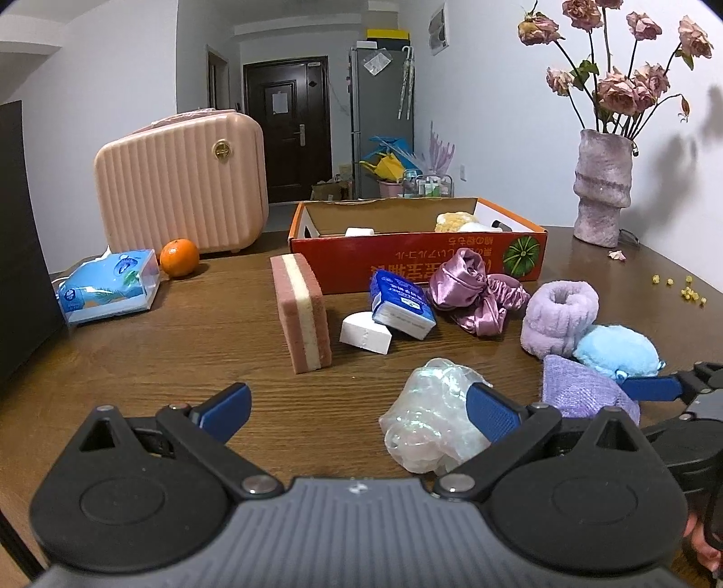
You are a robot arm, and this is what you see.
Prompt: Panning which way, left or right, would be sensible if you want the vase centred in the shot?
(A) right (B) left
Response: A

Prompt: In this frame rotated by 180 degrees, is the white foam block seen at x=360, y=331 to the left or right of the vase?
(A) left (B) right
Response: B

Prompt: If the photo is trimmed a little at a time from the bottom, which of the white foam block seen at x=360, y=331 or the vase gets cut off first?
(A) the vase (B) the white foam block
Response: B

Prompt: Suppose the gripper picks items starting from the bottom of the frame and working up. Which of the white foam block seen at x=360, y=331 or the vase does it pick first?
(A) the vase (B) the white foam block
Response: B

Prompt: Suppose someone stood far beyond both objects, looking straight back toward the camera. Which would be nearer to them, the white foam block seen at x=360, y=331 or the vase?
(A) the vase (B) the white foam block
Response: A

